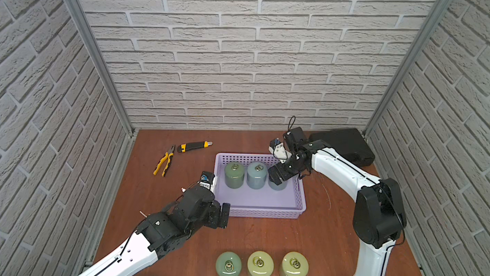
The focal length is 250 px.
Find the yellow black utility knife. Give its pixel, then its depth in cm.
(182, 148), 113.9 cm
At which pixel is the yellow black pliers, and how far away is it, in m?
(167, 158), 1.099 m
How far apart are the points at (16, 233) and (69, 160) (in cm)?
26.4
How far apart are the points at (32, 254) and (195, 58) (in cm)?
81.3
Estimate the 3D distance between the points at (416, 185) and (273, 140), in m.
0.569
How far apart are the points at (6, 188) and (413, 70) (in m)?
1.343
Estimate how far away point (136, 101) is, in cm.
114.0
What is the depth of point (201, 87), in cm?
108.0
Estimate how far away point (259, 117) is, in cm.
121.2
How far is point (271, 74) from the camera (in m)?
1.036
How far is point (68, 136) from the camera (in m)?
0.810
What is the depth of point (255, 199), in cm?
99.8
